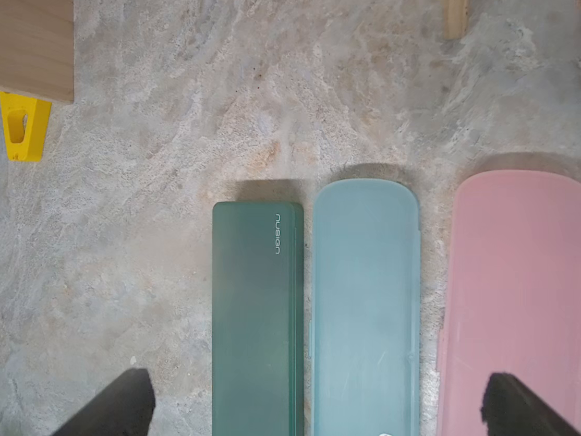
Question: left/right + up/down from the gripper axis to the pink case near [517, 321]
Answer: right by 123 mm and down by 82 mm

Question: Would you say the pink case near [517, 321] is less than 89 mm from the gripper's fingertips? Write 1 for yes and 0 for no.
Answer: 0

